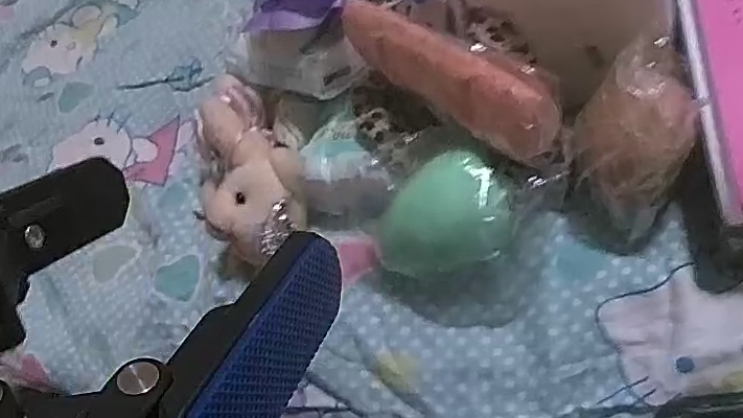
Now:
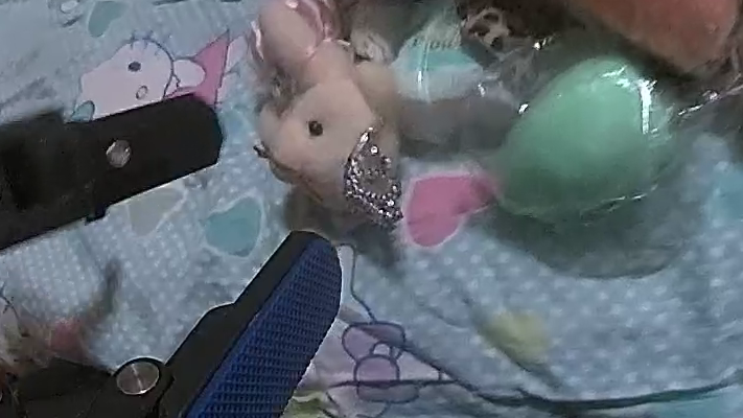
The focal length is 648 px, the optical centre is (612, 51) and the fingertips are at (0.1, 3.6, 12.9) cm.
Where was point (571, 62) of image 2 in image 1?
[435, 152]
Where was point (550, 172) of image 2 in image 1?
[414, 238]
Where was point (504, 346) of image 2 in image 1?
[385, 379]
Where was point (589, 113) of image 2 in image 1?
[442, 192]
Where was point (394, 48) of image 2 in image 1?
[306, 137]
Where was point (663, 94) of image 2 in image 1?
[500, 178]
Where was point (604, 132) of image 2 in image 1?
[452, 207]
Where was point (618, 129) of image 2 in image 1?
[462, 205]
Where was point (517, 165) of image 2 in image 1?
[391, 232]
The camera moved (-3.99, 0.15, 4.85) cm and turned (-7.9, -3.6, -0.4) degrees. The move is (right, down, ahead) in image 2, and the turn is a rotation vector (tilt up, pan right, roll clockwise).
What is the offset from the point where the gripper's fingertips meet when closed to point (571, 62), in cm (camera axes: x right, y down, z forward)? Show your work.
Match in image 1: (435, 152)
Lens distortion: too large to triangulate
Estimated depth ~ 19.0 cm
Right of the camera = (x - centre x) * depth / focal length = (571 - 612) * 19.0 / 648 = -1.2 cm
Down from the camera = (y - centre y) * depth / focal length = (62 - 51) * 19.0 / 648 = 0.3 cm
From the fingertips = (right, down, depth) - fingertips = (-1.2, 0.3, 19.0) - (0.1, 3.6, 12.9) = (-1.3, -3.3, 6.1) cm
Is that point where the fingertips would close? no
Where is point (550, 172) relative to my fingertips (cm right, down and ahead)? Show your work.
Match in image 1: (414, 238)
Lens distortion: too large to triangulate
Estimated depth ~ 17.9 cm
Right of the camera = (x - centre x) * depth / focal length = (550 - 612) * 17.9 / 648 = -1.7 cm
Down from the camera = (y - centre y) * depth / focal length = (172 - 51) * 17.9 / 648 = 3.3 cm
From the fingertips = (right, down, depth) - fingertips = (-1.7, 3.3, 17.9) - (0.1, 3.6, 12.9) = (-1.8, -0.3, 5.0) cm
Is that point where the fingertips would close? no
